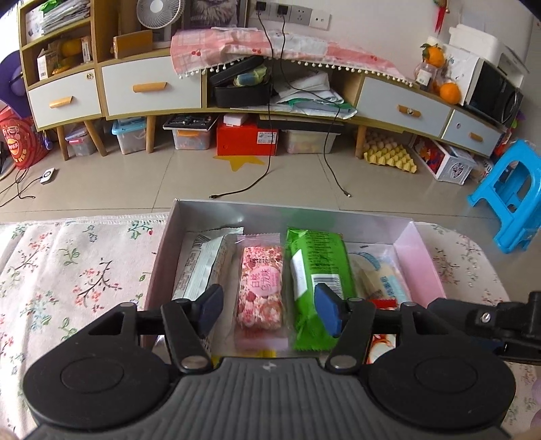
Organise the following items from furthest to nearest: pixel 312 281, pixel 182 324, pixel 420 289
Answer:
pixel 420 289 → pixel 312 281 → pixel 182 324

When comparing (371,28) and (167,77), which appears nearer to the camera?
(167,77)

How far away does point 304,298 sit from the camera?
17.4cm

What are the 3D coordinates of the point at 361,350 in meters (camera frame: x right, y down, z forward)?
(0.027, 0.035, 0.064)

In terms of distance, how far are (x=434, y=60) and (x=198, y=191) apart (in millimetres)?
1096

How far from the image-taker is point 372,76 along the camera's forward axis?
701mm

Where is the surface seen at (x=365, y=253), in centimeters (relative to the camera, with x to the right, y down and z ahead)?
(9.8, 2.4, 24.1)

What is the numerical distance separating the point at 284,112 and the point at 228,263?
736mm

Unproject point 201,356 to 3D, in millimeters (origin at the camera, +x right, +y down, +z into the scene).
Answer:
(-19, 35, 63)

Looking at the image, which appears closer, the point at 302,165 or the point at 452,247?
the point at 452,247

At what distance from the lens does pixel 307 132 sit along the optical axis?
0.895 m

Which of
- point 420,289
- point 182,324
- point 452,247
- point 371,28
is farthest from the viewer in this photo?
point 371,28

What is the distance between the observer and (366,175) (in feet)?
3.086

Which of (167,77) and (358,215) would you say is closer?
(358,215)

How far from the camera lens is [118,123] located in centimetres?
79.6

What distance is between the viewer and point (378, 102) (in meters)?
0.779

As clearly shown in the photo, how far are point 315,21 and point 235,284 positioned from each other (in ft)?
3.530

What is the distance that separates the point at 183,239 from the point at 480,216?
1310 mm

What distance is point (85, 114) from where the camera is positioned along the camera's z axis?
0.681m

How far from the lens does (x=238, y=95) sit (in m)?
0.732

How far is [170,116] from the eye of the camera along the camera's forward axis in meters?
0.813

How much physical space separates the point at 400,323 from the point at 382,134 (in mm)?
1282

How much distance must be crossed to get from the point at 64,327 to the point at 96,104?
33.77 inches
